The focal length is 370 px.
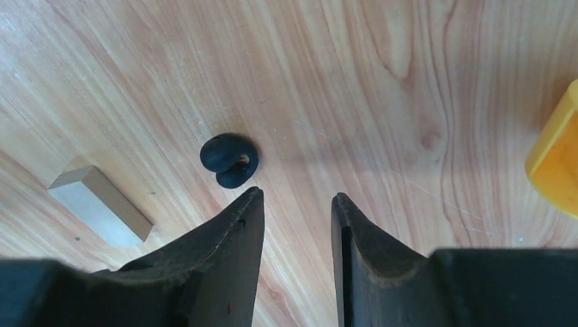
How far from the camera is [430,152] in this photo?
15.1 centimetres

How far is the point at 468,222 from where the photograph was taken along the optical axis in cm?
17.6

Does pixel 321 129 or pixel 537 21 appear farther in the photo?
pixel 321 129

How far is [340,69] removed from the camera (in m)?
0.132

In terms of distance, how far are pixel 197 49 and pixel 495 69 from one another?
0.106 meters

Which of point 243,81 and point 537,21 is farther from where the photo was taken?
point 243,81

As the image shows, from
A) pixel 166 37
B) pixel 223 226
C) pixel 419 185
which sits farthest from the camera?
pixel 419 185

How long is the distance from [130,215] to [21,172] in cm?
6.1

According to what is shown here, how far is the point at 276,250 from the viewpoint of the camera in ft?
0.711

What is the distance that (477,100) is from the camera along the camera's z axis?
5.16 inches

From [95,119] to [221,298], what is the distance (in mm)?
119

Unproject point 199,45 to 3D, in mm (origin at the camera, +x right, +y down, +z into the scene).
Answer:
(-32, -43, 134)

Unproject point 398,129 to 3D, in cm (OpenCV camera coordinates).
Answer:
(4.4, -1.4, 14.5)

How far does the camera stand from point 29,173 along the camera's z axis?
0.663ft

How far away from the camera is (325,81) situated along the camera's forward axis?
0.136m

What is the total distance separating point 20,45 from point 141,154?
2.47 inches

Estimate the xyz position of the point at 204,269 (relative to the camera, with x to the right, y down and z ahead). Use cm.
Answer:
(-1.7, 2.1, 7.5)

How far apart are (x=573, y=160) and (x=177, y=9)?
139 millimetres

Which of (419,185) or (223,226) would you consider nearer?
(223,226)

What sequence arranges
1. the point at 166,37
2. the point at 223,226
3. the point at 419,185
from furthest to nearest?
the point at 419,185 > the point at 166,37 > the point at 223,226

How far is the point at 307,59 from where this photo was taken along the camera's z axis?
131 millimetres

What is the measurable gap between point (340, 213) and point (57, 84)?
0.129 metres

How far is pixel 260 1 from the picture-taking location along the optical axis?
12.0cm
